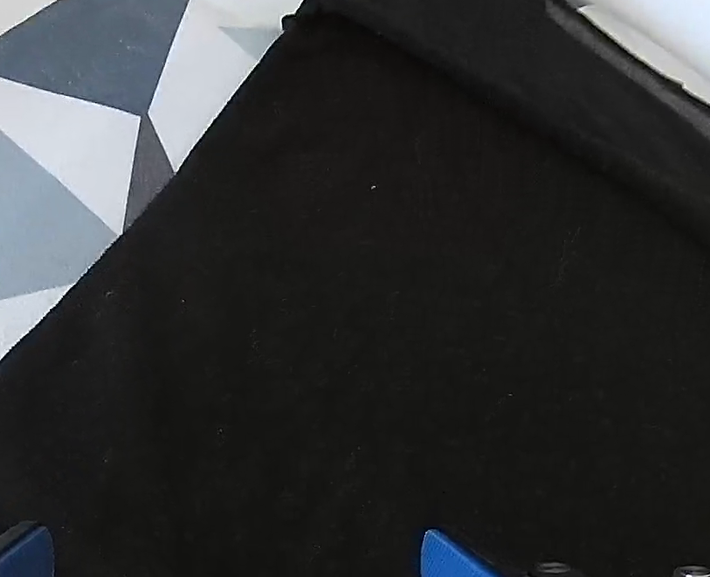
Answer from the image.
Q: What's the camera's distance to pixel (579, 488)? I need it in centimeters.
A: 24.3 centimeters
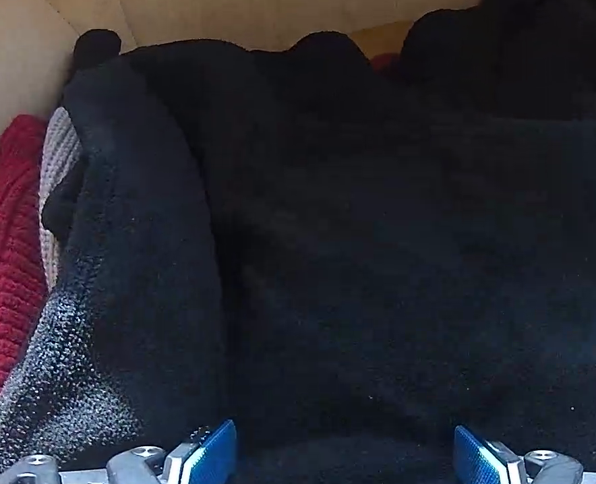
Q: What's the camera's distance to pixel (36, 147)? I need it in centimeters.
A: 19.5 centimeters
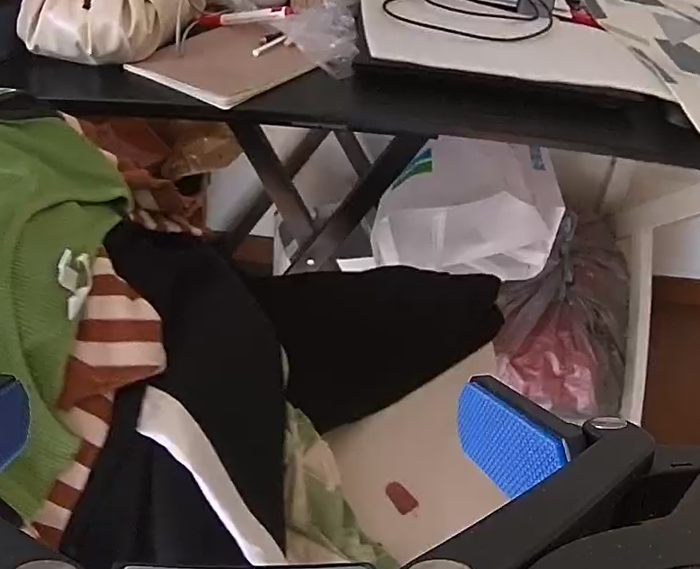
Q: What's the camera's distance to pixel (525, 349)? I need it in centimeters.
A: 110.8 centimeters
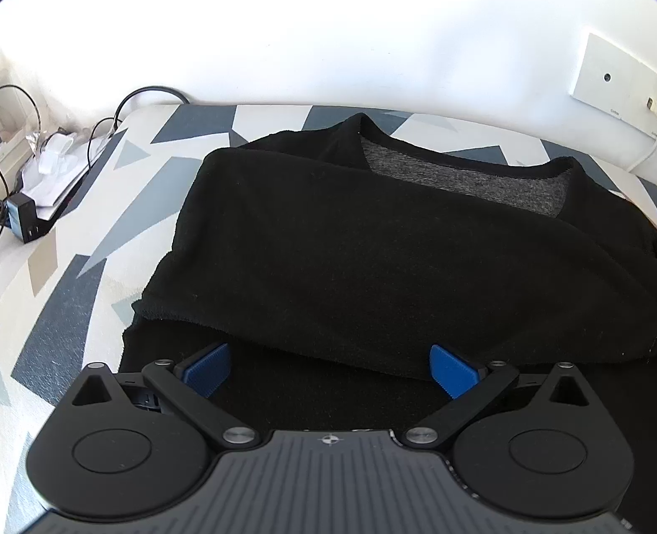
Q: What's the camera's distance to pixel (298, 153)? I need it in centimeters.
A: 24.4 centimeters
